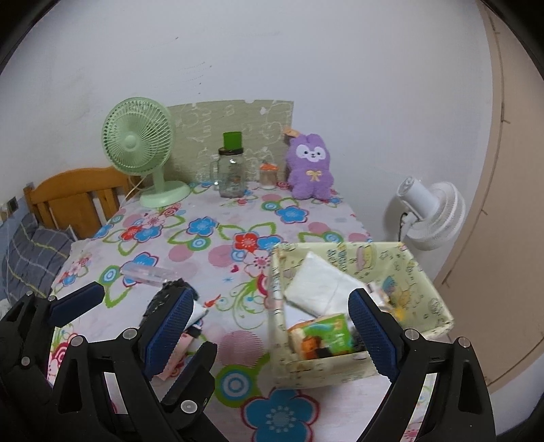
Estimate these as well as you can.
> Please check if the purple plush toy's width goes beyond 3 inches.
yes
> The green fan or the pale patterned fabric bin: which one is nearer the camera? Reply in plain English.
The pale patterned fabric bin sits closer.
